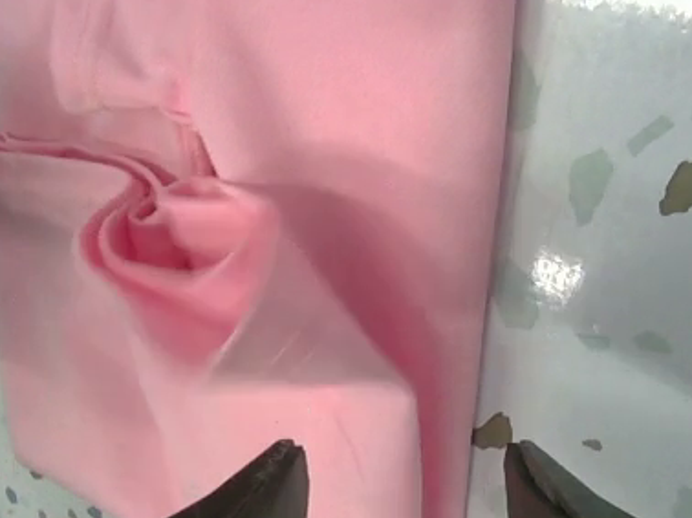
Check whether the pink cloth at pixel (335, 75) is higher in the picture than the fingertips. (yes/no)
Yes
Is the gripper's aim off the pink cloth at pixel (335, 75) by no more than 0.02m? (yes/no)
No
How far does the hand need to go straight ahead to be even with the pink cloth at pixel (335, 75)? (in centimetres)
9.4cm
